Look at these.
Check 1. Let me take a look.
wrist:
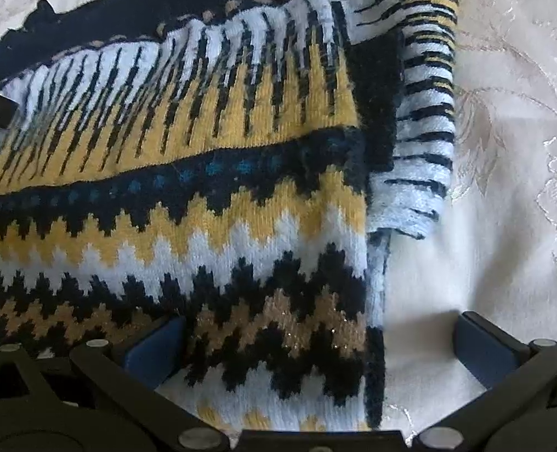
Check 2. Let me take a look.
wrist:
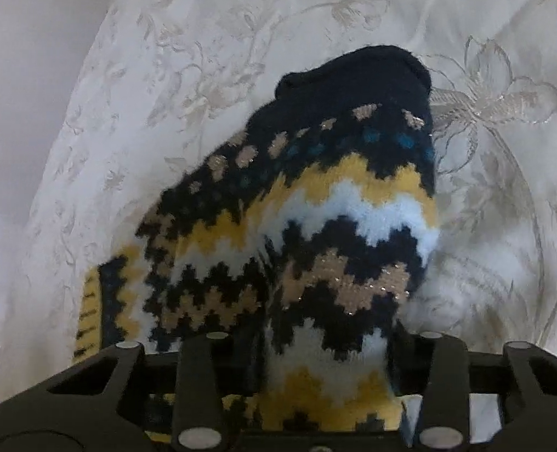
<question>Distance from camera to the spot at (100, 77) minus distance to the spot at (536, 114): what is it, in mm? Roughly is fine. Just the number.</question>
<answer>428</answer>
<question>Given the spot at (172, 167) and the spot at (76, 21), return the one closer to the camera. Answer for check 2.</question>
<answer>spot at (172, 167)</answer>
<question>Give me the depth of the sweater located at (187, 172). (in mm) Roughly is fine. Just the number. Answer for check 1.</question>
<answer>164</answer>
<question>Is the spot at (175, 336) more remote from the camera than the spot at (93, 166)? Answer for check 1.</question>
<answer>No.</answer>
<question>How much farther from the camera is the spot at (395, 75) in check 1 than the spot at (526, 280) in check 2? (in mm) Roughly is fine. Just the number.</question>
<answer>41</answer>
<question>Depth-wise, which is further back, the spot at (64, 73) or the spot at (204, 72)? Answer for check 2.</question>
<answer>spot at (64, 73)</answer>
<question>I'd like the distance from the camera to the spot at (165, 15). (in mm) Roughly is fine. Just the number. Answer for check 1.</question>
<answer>223</answer>
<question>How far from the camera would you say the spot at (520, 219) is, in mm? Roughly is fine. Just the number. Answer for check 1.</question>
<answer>130</answer>
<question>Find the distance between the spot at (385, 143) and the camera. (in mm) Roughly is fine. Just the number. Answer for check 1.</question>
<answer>147</answer>
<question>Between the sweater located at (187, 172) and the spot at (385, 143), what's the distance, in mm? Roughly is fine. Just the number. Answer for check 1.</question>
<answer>80</answer>
